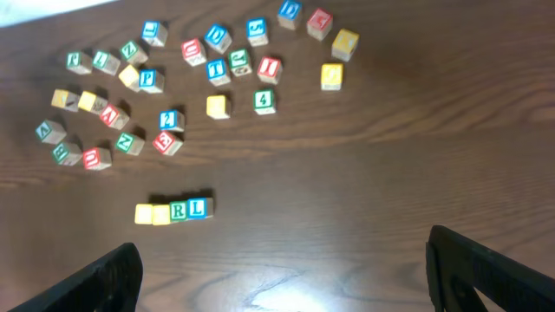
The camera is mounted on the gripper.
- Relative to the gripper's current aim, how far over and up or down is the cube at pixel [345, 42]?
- 0.106 m right, 0.049 m up
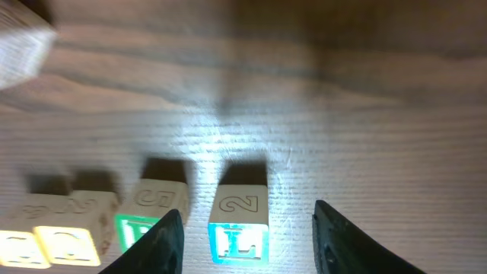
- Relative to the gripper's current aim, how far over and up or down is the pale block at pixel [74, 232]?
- 0.089 m left, 0.030 m down
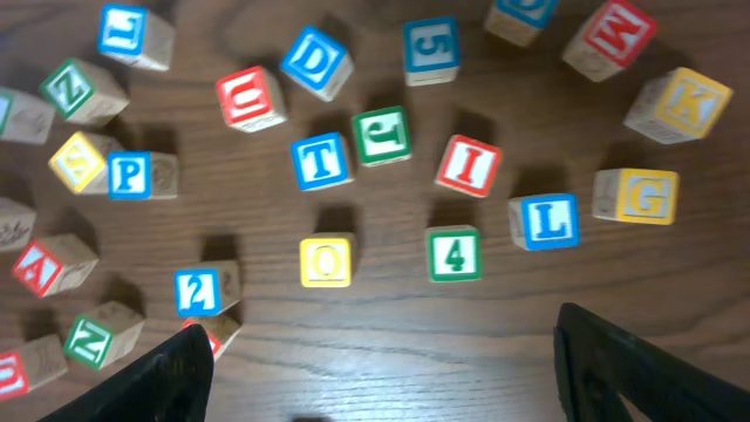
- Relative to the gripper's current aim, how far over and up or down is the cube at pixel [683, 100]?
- 0.172 m right, 0.039 m up
